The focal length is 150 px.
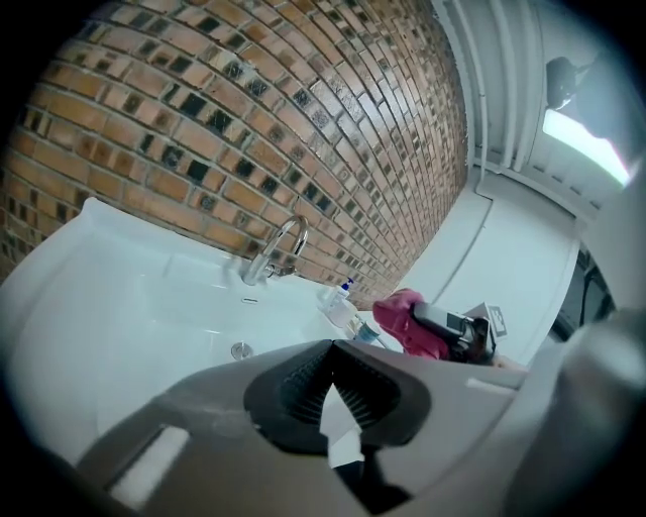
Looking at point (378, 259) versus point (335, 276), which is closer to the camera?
point (335, 276)

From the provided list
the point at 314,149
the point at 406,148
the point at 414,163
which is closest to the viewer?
the point at 314,149

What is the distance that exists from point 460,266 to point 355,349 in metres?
1.539

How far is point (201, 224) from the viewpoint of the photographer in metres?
0.334

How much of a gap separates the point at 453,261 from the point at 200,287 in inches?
66.21

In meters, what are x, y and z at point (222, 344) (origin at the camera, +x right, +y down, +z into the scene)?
(-0.244, 0.199, 0.295)

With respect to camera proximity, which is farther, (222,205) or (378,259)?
(378,259)

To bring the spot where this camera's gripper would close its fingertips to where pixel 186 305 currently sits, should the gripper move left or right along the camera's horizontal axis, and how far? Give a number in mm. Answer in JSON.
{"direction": "left", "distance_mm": 324}

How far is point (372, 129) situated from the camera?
0.433m

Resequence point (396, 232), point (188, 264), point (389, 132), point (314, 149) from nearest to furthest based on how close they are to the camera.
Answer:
point (188, 264) < point (314, 149) < point (389, 132) < point (396, 232)

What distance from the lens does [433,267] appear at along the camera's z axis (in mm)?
1230

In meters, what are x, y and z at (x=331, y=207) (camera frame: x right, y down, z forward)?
(0.022, -0.192, 0.527)

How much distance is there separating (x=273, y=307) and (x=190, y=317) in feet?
0.772

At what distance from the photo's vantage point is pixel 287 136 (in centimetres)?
33.4

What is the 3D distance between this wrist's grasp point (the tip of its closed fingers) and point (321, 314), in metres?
0.509

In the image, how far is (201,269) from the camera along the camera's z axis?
334mm

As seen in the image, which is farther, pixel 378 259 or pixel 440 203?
pixel 440 203

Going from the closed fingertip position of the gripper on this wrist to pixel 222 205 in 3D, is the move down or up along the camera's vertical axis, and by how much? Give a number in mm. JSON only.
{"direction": "up", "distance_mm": 199}

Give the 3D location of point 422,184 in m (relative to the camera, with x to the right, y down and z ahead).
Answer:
(0.571, -0.454, 0.753)

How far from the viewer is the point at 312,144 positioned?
0.377 m

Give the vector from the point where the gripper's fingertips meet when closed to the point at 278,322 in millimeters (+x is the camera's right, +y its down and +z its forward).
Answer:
(-153, 135, 328)

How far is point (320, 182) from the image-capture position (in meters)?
0.452

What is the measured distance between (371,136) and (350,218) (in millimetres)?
323

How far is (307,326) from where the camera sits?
1.673 ft

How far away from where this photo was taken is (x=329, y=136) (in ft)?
1.263

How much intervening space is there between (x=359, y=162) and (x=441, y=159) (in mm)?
747

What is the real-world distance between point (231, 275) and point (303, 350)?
0.405 m
